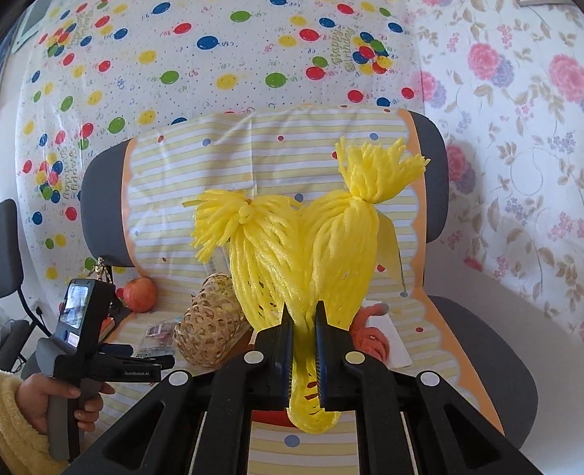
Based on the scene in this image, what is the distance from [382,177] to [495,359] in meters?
0.304

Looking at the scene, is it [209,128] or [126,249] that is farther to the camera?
[126,249]

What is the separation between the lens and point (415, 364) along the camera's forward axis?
251 millimetres

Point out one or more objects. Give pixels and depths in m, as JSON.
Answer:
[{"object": "yellow foam fruit netting", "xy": [312, 265], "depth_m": 0.122}]

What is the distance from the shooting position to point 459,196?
0.572m

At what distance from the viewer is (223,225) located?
139 mm

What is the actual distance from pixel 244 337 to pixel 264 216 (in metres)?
0.236

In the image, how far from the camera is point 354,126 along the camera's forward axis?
1.279 feet

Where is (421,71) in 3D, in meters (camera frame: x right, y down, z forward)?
(0.410, -0.549, 0.576)

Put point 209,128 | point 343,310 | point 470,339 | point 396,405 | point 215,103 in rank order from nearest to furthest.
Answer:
point 396,405 < point 343,310 < point 470,339 < point 209,128 < point 215,103

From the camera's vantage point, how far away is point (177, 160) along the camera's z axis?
387mm

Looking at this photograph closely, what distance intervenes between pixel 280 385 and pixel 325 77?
0.674 m

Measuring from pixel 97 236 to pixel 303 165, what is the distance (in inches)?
18.60

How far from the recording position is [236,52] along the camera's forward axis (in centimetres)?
47.3

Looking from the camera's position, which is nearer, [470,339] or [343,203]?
[343,203]

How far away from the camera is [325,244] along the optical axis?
0.126m

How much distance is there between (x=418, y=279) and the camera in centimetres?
41.2

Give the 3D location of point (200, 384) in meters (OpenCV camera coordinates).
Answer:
(-0.031, 0.048, 0.066)
